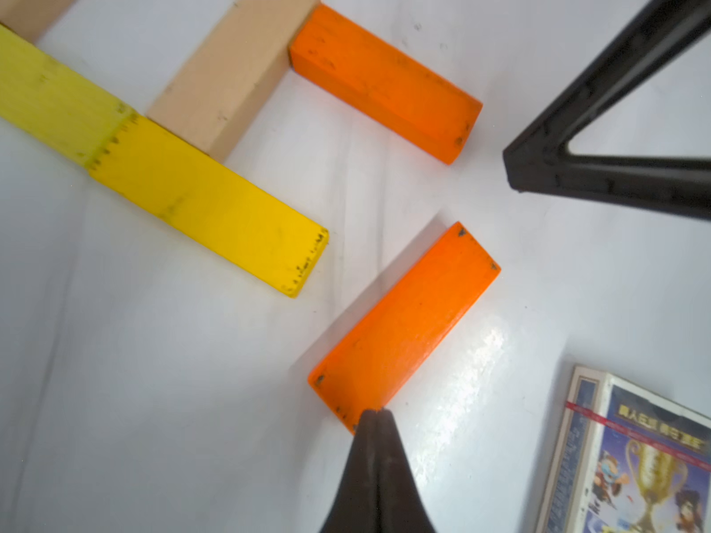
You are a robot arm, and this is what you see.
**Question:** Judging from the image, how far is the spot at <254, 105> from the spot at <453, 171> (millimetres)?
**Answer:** About 97 millimeters apart.

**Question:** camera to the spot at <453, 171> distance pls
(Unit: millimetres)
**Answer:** Approximately 146 millimeters.

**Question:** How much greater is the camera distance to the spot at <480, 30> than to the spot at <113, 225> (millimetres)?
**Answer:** 28 millimeters more distance.

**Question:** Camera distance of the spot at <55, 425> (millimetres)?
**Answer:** It's roughly 120 millimeters from the lens.

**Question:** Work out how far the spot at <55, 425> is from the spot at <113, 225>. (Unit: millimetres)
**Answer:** Somewhere around 73 millimeters.

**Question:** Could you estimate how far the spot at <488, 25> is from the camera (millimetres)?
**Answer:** About 159 millimeters.

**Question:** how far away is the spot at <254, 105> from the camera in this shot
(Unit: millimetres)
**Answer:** It's roughly 137 millimeters from the lens.

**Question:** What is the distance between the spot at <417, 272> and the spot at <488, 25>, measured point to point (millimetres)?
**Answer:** Best guess: 142 millimeters.

